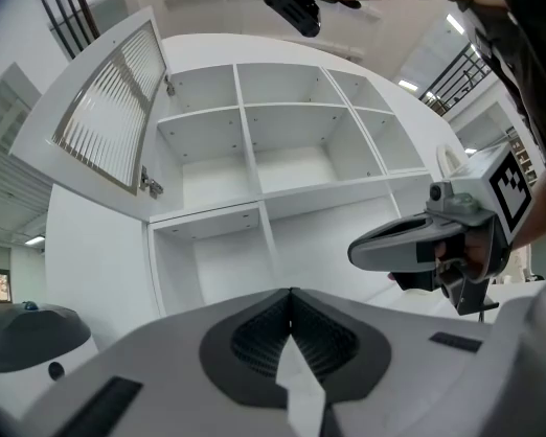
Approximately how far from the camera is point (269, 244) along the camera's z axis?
1.124 ft

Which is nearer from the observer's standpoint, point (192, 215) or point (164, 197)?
point (192, 215)

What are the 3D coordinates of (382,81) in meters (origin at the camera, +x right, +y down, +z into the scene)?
(1.088, -1.413, 1.063)

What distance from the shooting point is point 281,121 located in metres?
0.52

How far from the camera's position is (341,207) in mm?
657

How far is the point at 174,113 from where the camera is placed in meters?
0.53

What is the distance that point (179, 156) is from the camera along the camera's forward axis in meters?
0.56

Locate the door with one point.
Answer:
(106, 114)

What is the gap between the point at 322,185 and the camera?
1.288 feet

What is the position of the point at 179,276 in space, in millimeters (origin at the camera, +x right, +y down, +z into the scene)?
(-262, 162, 400)

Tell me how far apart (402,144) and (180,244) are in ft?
3.19

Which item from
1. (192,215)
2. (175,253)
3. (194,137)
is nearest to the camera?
(192,215)

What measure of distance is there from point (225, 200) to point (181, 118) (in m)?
0.32

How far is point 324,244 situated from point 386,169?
0.36 meters

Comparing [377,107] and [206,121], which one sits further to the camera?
[377,107]

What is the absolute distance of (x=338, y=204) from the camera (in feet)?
2.02

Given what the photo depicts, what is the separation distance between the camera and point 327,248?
1.995 ft

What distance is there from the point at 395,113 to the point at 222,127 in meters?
0.77
